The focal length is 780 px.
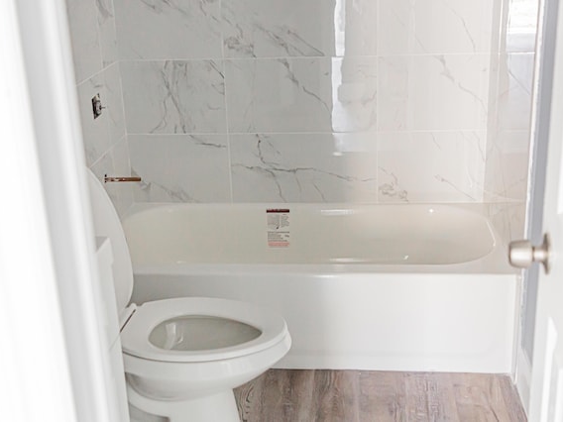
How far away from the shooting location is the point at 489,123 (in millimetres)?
3230

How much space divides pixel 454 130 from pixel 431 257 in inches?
21.8

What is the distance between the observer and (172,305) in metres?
2.47

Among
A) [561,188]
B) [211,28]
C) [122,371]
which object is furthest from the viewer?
[211,28]

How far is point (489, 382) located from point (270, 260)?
1.15 meters

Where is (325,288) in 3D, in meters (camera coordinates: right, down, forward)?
(0.16, 0.27, 2.74)

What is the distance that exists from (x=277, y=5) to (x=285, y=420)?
5.44 feet

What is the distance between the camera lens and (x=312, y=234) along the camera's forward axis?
3.44 metres

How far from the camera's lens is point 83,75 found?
9.54 ft

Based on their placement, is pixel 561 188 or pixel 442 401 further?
pixel 442 401

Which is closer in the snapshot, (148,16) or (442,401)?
(442,401)

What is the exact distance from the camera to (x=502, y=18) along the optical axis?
3.02 m

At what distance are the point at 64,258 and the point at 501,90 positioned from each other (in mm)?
2347

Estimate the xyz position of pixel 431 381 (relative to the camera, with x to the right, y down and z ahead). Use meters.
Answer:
(0.53, 0.60, 2.75)

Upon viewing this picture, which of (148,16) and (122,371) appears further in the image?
(148,16)

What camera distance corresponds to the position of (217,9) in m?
3.22

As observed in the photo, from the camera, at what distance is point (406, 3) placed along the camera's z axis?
3130 millimetres

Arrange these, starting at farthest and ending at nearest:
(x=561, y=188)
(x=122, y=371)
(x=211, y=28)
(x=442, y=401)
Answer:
(x=211, y=28) > (x=442, y=401) > (x=122, y=371) > (x=561, y=188)

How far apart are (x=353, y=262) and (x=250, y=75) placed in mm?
929

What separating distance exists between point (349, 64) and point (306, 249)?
824 mm

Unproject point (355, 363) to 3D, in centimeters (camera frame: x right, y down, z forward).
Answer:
(27, 55, 283)

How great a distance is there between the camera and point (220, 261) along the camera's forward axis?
3515 mm

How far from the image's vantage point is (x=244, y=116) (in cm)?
337
